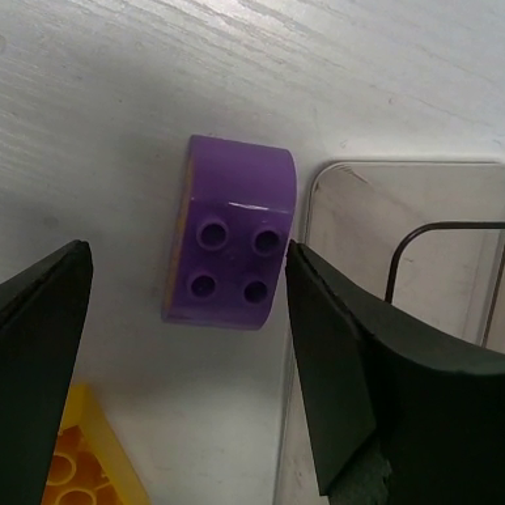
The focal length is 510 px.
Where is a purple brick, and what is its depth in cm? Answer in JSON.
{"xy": [240, 190], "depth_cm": 14.8}
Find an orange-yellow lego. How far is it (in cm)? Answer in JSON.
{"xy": [92, 471], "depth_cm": 16.7}
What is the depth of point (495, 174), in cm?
17.2
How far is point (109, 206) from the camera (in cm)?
16.2
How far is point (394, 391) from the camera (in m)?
0.07
